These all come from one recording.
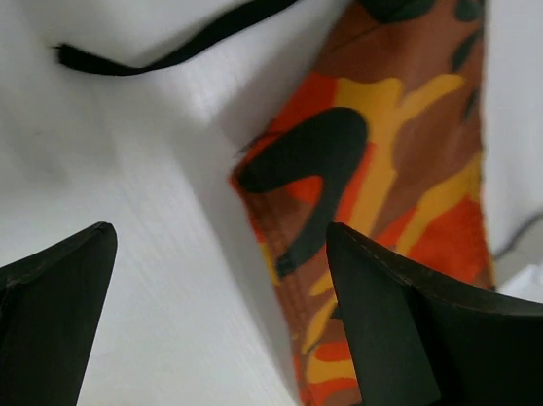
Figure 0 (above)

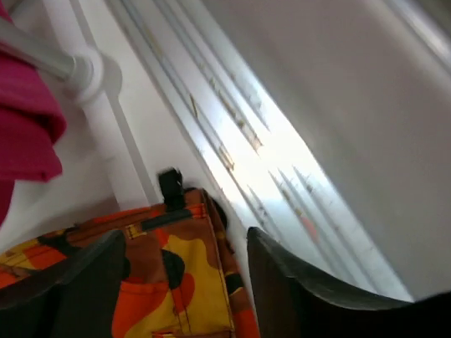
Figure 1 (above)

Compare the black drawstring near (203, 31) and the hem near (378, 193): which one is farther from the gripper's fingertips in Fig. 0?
hem

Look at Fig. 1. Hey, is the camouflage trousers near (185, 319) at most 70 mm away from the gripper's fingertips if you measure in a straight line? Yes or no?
no

